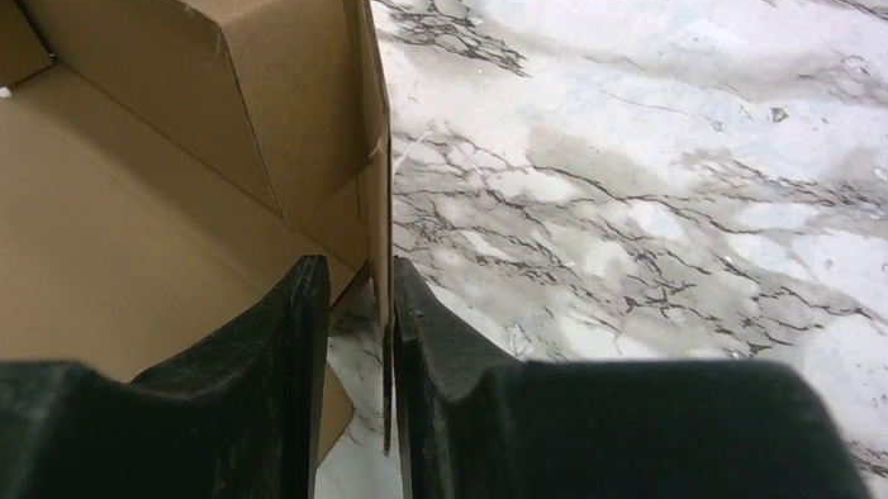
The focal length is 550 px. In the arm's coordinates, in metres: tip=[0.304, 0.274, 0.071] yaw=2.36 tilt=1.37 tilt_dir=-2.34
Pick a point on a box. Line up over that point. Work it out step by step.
Box: at (80, 214)
Going straight down, the gripper lands at: (375, 325)
Offset right in the picture ≈ -0.119 m
Offset up in the picture ≈ 0.046 m
Picture right, in the arm's axes = (cos(yaw), sin(yaw)) = (cos(2.36), sin(2.36)) = (-0.710, 0.704)
Picture up, in the arm's axes = (-sin(yaw), cos(yaw)) = (-0.704, -0.710)
Move = offset right × picture right + offset up × picture up = -0.119 × (-0.710, 0.704) + 0.046 × (-0.704, -0.710) = (0.052, -0.116) m
Goal = tip + move = (0.304, 0.274) + (0.052, -0.116) = (0.356, 0.158) m
Length of the move = √(0.052² + (-0.116)²) = 0.127 m
Already lined up (within 0.02 m)? 0.127 ≥ 0.02, so no
